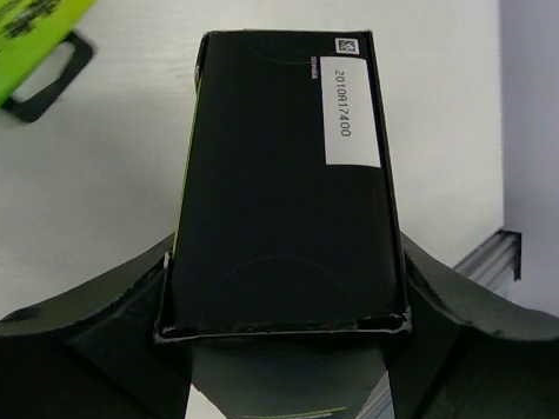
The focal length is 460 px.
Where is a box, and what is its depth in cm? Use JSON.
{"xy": [284, 304], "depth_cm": 9.6}
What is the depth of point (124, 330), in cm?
7.7
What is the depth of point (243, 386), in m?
0.13
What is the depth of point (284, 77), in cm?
13.4
